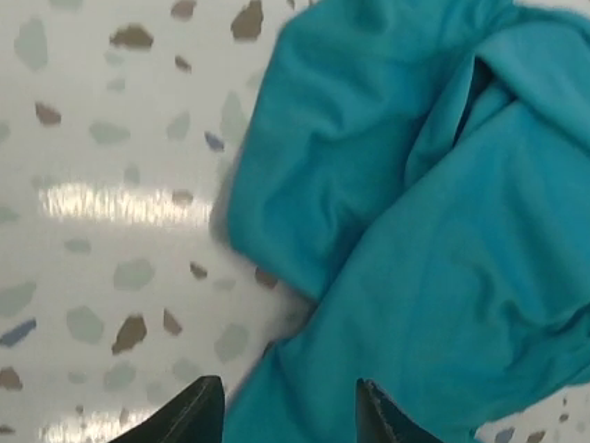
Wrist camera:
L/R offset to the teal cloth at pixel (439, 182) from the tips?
right 7.0 cm
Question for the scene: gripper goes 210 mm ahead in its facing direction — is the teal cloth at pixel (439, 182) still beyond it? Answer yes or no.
no
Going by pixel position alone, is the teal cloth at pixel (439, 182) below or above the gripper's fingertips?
above
